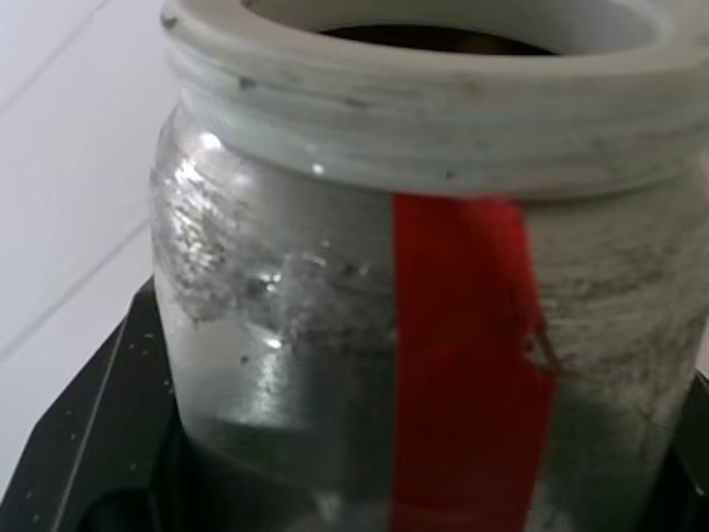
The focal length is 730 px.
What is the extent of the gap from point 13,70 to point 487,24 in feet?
2.708

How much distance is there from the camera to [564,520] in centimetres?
6.1

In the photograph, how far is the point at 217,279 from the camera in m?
0.056

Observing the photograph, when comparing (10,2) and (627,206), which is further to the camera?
(10,2)

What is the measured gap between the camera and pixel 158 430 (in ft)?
0.201

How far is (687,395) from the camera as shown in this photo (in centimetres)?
7.1

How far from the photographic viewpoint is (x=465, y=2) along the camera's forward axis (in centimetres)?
6.8

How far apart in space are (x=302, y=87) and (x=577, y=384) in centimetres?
3.1

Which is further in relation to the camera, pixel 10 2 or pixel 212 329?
pixel 10 2

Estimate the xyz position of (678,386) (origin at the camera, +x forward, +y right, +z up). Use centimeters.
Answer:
(6.2, 2.7, -1.0)

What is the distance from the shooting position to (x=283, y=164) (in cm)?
5.3

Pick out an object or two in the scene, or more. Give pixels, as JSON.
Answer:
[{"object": "red band", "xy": [456, 384]}]

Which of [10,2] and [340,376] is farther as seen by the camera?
[10,2]

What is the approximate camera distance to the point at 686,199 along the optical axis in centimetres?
6.0

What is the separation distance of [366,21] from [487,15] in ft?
0.038

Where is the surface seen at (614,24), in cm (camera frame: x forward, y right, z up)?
(6.3, 2.3, 2.1)

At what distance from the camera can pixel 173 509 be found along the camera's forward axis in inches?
2.44
